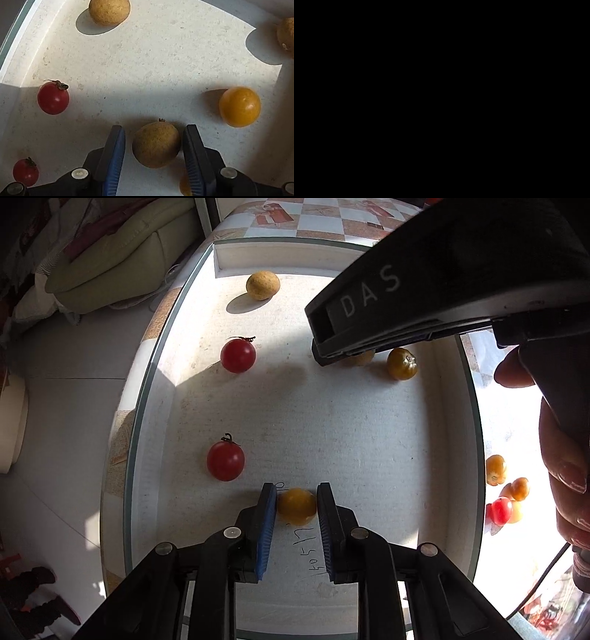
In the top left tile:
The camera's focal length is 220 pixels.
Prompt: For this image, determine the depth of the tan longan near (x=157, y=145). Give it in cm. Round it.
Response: Roughly 11 cm

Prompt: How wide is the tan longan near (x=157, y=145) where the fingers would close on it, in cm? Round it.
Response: Roughly 3 cm

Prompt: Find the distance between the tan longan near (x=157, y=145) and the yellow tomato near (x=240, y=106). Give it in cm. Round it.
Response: Roughly 5 cm

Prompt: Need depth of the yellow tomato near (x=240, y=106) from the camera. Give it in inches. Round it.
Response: Roughly 4 in

